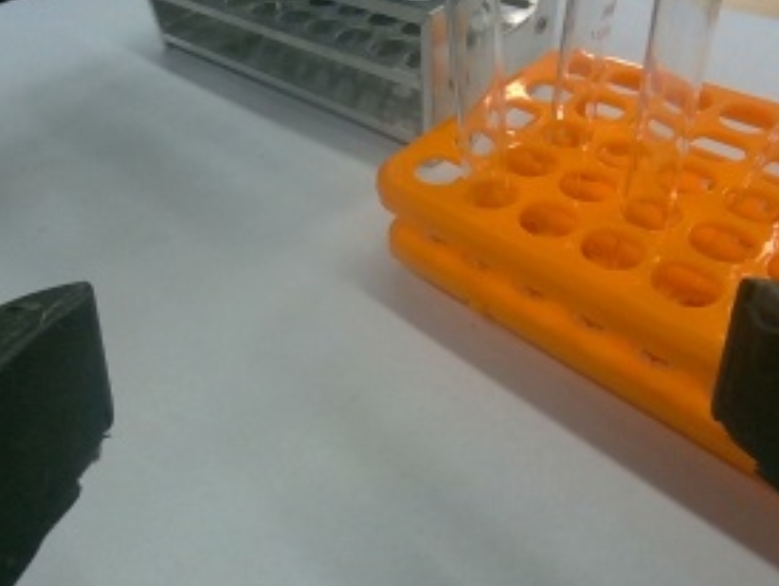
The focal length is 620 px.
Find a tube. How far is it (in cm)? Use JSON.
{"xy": [686, 7], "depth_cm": 14.6}
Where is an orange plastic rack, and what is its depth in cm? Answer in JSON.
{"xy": [612, 291], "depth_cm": 17.2}
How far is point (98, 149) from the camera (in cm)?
34.2
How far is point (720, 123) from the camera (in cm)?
22.1
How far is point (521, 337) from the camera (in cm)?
22.6
